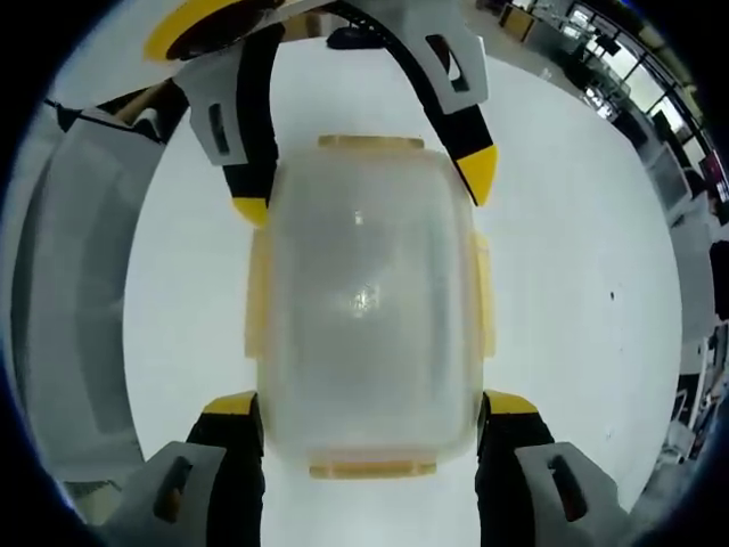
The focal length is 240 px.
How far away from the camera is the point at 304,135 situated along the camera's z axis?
206 millimetres

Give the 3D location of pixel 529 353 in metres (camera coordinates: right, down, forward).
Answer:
(0.142, 0.066, 0.171)

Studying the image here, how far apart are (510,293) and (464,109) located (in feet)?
0.522

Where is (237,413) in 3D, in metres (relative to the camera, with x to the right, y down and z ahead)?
(-0.049, 0.051, 0.071)

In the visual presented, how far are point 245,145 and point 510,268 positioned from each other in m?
0.214

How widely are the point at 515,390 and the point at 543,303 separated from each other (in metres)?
0.084

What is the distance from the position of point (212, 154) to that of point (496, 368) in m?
0.241

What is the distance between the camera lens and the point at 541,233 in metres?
0.197

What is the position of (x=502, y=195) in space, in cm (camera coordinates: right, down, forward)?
(13.4, -8.3, 20.2)

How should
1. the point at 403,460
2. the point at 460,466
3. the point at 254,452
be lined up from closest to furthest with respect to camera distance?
the point at 254,452 → the point at 403,460 → the point at 460,466

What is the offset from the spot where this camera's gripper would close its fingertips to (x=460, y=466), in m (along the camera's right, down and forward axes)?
(0.068, 0.105, 0.021)

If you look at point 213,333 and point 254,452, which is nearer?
point 254,452

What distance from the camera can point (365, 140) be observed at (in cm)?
12.6

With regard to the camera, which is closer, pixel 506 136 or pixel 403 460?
pixel 403 460

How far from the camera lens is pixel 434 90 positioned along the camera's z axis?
0.066 meters

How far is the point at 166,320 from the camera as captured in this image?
6.43 inches

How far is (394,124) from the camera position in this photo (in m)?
0.214

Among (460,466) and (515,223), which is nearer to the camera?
(460,466)

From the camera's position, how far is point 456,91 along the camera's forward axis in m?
0.065

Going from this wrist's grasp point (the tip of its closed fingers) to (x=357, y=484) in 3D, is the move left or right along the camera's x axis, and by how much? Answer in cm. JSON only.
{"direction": "left", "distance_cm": 2.0}

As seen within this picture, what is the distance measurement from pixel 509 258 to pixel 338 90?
0.879ft

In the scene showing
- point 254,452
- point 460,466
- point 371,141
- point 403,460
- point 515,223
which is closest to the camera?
point 254,452

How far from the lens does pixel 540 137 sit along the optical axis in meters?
0.233

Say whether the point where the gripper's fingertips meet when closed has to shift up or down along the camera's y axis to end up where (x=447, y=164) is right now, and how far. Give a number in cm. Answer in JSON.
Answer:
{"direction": "up", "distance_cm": 12.5}

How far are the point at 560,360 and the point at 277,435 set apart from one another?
24.6cm

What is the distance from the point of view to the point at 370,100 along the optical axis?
222mm

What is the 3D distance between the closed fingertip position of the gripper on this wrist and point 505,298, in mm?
124
